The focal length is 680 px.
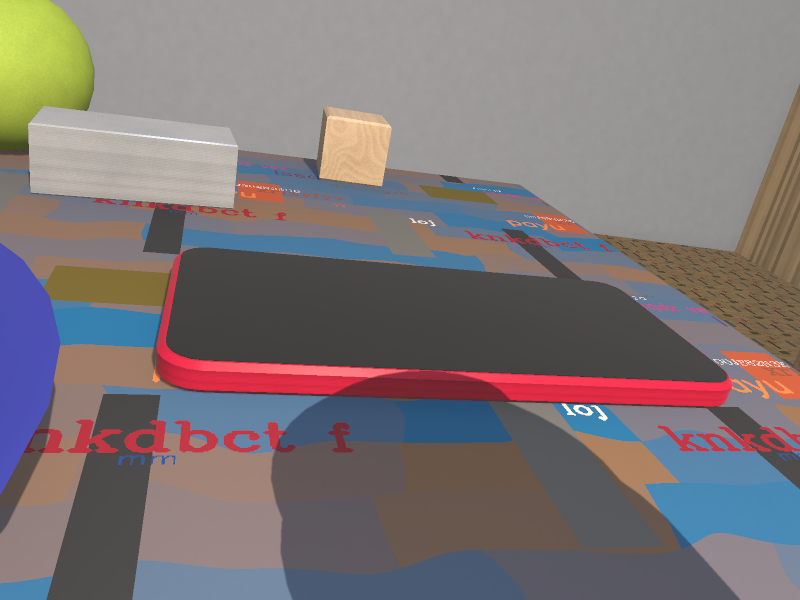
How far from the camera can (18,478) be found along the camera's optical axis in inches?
4.67

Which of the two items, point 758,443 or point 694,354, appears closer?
point 758,443

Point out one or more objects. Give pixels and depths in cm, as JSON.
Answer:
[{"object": "phone", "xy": [418, 335], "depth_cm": 18.2}]

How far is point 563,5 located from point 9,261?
3.85 m

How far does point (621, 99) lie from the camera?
3.80 m

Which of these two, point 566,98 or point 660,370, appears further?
point 566,98

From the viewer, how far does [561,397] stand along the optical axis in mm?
175

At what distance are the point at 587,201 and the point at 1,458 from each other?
4.15m

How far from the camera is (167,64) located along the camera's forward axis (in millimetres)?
3367

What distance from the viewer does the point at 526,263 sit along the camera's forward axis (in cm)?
28.5

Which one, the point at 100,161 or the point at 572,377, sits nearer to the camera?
the point at 572,377

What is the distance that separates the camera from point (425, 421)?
6.24 inches

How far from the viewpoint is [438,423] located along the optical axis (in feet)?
0.52

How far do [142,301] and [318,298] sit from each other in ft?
0.16

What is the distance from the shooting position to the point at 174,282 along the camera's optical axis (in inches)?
7.32

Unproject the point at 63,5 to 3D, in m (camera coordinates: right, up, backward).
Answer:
(-1.589, 1.390, -3.195)

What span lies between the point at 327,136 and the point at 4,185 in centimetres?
14.9

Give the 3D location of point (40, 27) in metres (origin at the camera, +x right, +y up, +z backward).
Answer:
(-0.145, 0.110, -0.274)
